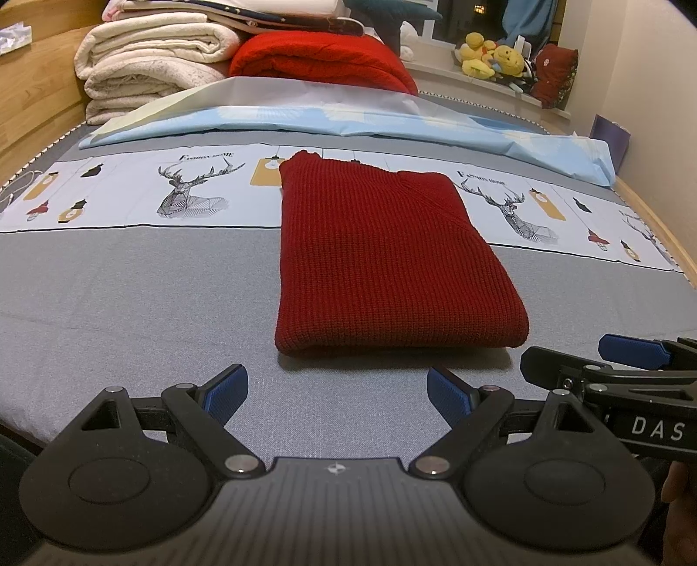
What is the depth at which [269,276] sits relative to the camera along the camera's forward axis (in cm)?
39.1

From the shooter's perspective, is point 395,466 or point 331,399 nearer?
point 395,466

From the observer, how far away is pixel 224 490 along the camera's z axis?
0.167 feet

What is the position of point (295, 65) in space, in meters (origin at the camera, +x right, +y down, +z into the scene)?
(-0.125, -0.642, 0.758)

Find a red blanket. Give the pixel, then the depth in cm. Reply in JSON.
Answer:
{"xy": [323, 57], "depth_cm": 74.0}

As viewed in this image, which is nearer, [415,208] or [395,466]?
[395,466]

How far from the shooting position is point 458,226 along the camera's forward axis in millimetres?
355

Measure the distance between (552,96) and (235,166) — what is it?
5.227 feet

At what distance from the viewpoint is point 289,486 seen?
5.4 cm

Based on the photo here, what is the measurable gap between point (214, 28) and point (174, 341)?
3.155 feet

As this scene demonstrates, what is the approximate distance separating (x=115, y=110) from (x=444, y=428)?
1249mm

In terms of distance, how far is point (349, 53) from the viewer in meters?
0.735

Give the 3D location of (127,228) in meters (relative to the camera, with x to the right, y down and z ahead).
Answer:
(-0.338, -0.101, 0.433)

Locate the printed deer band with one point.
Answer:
(192, 192)

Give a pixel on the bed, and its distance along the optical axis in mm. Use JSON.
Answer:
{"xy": [131, 305], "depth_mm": 335}

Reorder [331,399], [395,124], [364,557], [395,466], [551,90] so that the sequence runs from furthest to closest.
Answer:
[551,90]
[395,124]
[331,399]
[395,466]
[364,557]

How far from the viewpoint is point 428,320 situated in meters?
0.283

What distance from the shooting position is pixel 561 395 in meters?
0.082

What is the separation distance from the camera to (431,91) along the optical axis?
126.6 centimetres

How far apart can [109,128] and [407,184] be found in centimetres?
89.6
